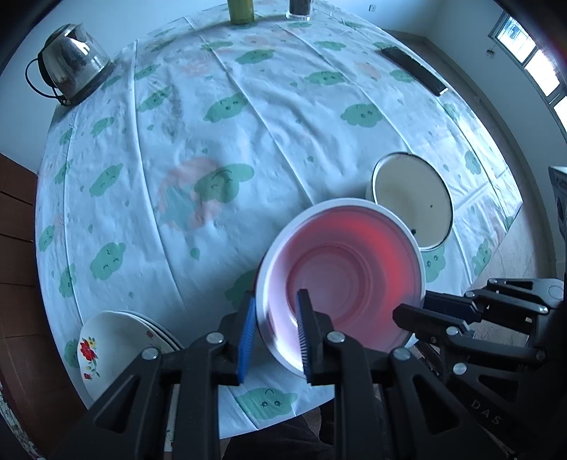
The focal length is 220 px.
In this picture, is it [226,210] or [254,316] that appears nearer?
[254,316]

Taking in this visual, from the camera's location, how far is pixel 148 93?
0.27 metres

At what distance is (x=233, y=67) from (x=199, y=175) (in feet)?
0.71

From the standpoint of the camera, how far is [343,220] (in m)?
0.14

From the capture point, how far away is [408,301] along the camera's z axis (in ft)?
0.43

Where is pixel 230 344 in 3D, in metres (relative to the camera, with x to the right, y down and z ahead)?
(-0.018, 0.040, 0.077)

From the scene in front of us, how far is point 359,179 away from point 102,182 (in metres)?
0.35

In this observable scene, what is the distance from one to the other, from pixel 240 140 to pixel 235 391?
0.946 feet

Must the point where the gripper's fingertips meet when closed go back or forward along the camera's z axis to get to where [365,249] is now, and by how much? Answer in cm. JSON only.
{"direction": "forward", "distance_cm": 2.8}

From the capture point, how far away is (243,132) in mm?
241

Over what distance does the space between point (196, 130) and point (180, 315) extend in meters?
0.23

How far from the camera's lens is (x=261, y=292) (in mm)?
114

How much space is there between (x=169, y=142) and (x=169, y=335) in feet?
0.78

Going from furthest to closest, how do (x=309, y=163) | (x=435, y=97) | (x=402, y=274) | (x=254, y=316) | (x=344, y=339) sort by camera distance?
(x=435, y=97) > (x=309, y=163) > (x=402, y=274) > (x=254, y=316) > (x=344, y=339)

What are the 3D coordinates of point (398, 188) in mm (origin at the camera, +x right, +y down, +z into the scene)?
(144, -65, 224)

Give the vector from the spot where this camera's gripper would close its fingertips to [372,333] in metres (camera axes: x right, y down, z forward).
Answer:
(0.074, 0.035, 0.014)

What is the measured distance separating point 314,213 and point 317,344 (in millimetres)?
72

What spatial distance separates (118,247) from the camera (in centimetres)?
21.8

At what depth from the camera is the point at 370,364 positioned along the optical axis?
66mm

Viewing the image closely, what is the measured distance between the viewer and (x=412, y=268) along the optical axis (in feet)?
0.43

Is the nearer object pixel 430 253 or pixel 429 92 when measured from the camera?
pixel 430 253

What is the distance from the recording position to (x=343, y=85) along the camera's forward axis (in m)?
0.26

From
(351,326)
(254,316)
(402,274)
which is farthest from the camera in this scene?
(351,326)

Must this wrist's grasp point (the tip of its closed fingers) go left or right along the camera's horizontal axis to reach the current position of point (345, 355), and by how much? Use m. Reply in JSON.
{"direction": "right", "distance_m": 0.024}

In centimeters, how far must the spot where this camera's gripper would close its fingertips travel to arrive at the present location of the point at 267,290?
1.8

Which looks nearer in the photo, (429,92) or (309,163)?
(309,163)

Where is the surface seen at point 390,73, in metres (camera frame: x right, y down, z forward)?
(0.213, -0.317, 0.272)
